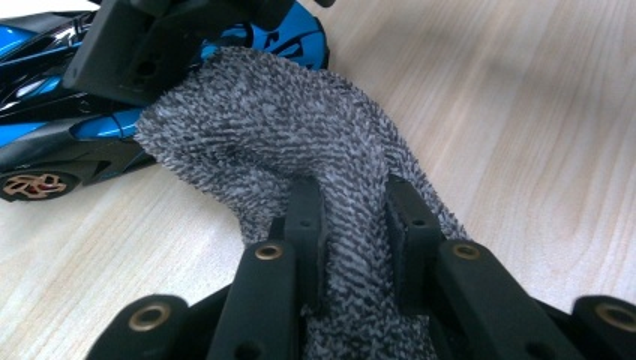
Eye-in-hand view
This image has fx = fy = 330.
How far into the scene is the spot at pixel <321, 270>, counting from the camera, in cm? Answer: 7.0 cm
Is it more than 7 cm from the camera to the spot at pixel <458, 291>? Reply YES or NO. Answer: NO
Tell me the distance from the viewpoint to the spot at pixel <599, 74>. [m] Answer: 0.155 m
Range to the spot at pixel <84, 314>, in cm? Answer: 10.9 cm
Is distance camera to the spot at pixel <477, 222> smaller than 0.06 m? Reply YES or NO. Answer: NO
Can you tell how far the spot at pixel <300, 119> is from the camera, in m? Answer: 0.083 m
